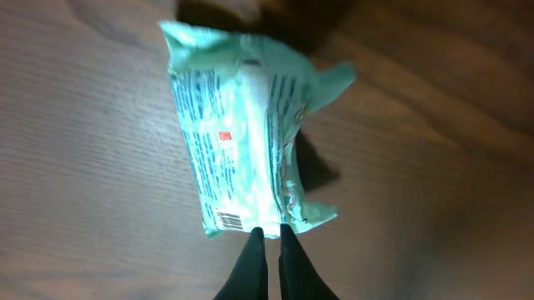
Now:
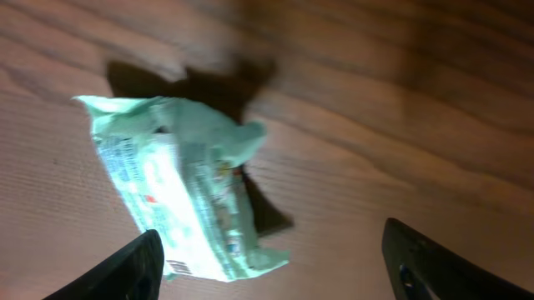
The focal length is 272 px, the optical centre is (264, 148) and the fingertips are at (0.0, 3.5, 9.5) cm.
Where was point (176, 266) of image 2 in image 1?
[227, 220]
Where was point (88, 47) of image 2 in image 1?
out of view
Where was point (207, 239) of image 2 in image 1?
[271, 187]
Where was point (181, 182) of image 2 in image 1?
[263, 119]
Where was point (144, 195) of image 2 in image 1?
[218, 132]
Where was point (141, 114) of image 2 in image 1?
[221, 49]
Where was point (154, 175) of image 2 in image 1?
[235, 109]
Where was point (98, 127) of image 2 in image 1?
[175, 60]
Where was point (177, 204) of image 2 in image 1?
[252, 143]
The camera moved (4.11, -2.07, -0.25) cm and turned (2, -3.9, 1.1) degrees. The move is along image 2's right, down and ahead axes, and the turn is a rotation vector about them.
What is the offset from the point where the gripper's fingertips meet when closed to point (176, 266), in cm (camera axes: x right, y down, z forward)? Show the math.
Same point in image 1: (227, 220)
Lens distortion: small
With the camera's turn undone = (227, 220) rotated by (-2, 3.9, -1.1) degrees = (247, 230)
Parallax in x = 247 - 176 = 71 px
Pixels from centre = 247 - 264 = -17 px
Depth = (focal length * move right - pixels from centre * move ahead) / parallax = (272 * 4.11 - (-17) * (-0.25)) / 71 = (1117.92 - 4.25) / 71 = 1113.67 / 71 = 15.7 cm
Right of the camera = (x - centre x) * depth / focal length = (176 - 264) * 15.7 / 272 = -5.1 cm
Down from the camera = (y - centre y) * depth / focal length = (266 - 148) * 15.7 / 272 = 6.8 cm
Offset = (right, down, depth) - fingertips = (-5.1, 6.8, 15.7) - (0.0, 3.5, 9.5) = (-5.1, 3.3, 6.2) cm
If I closed now, would that point be between the fingertips? no
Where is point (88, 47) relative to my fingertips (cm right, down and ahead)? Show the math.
Same point in image 1: out of view, so can't triangulate
Estimated depth ≈ 11.5 cm
Right of the camera = (x - centre x) * depth / focal length = (88 - 264) * 11.5 / 272 = -7.4 cm
Down from the camera = (y - centre y) * depth / focal length = (47 - 148) * 11.5 / 272 = -4.3 cm
Offset = (right, down, depth) - fingertips = (-7.4, -4.3, 11.5) - (0.0, 3.5, 9.5) = (-7.4, -7.8, 2.0) cm
If I closed now, would that point be between the fingertips? no
